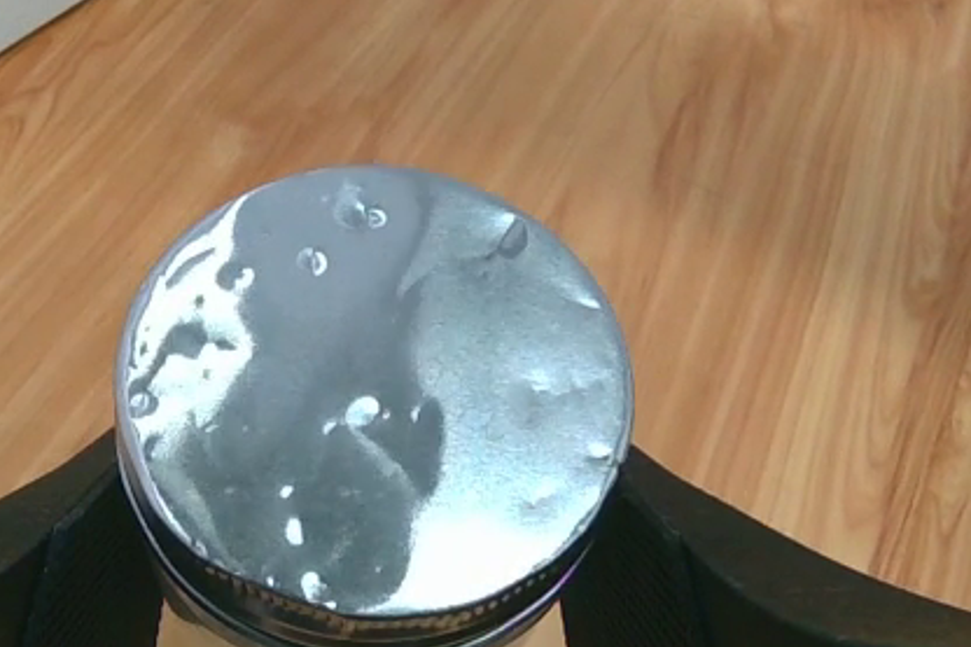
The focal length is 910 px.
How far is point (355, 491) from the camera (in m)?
0.09
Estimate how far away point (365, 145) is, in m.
0.30
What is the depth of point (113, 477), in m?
0.11
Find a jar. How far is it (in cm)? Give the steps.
Location: (379, 398)
Opposite edges: (153, 554), (629, 375)
Size in the image = √((629 - 153)² + (554 - 375)²) = 509 px
True size ≈ 5.4 cm
Depth = focal length · true size / size in the image = 910 · 5.4 / 509 = 9.7 cm
